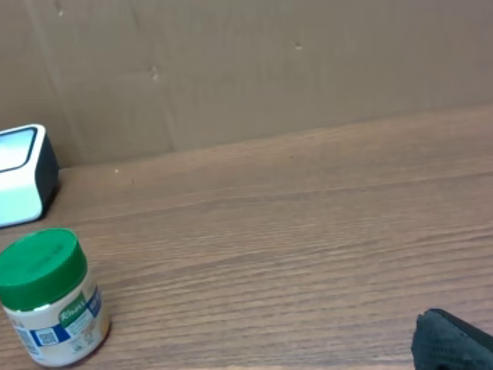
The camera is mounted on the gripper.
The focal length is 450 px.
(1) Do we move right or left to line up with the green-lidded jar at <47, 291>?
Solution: left
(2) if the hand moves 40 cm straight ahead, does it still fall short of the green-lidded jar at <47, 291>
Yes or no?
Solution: No.
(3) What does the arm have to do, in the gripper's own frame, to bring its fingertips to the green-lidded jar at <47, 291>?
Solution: 10.5 cm to the left / 13.4 cm down / 17.0 cm forward.
